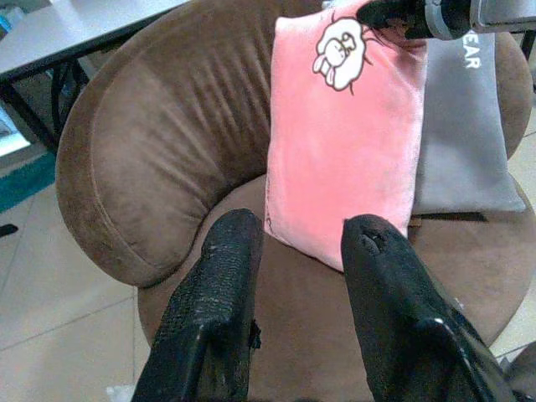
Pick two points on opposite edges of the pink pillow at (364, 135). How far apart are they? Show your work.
Physical span ≈ 23.8 cm
Edge pixels: (271, 131), (420, 138)
Apparent span = √((420 - 271)² + (138 - 131)²) = 149 px
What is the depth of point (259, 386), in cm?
53.3
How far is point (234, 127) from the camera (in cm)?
76.5
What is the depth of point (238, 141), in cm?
78.1
